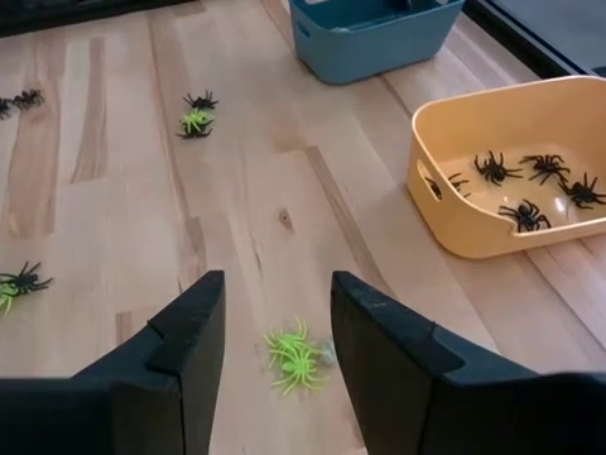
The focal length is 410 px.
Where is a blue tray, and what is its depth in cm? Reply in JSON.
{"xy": [360, 38], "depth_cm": 34.7}
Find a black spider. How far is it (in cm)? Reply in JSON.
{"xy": [582, 194], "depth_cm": 28.9}
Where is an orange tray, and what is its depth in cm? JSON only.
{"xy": [559, 118], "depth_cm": 30.1}
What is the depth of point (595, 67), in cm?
170.1
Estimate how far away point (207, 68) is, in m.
0.426
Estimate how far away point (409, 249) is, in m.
0.279
